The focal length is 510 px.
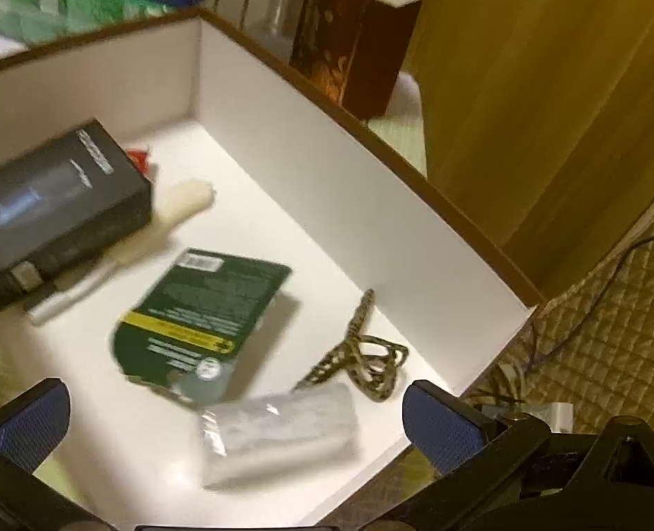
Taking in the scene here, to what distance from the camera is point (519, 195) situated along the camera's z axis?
30.56 inches

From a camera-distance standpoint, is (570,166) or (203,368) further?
(570,166)

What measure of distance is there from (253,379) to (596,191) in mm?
680

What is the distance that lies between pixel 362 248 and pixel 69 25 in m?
0.36

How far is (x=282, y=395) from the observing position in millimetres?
272

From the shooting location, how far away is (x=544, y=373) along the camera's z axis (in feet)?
2.64

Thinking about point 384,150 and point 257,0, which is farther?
point 257,0

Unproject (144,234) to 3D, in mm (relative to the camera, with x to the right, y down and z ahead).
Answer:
(-128, -22, 352)

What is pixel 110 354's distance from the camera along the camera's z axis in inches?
12.02

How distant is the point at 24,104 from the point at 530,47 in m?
0.56

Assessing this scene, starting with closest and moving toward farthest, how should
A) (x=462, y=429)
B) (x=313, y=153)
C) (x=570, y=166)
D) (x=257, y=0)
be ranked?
(x=462, y=429), (x=313, y=153), (x=257, y=0), (x=570, y=166)

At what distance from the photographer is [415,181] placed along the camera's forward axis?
1.019 ft

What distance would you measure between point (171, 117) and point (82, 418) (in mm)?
281

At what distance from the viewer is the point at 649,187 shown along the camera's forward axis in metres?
0.74

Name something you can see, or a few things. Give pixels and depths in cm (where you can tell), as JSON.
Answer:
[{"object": "black shaver box", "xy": [49, 210], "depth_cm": 29.0}, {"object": "green card", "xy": [204, 322], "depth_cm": 30.9}, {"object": "dark red paper bag", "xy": [348, 30], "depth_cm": 44.0}, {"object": "clear plastic packet", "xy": [279, 438]}, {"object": "hair clip", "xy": [364, 356], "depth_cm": 35.2}]

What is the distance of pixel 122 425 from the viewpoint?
28.1cm

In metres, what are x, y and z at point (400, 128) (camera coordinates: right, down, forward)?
(0.081, -0.144, 0.541)

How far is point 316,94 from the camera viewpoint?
0.34 metres
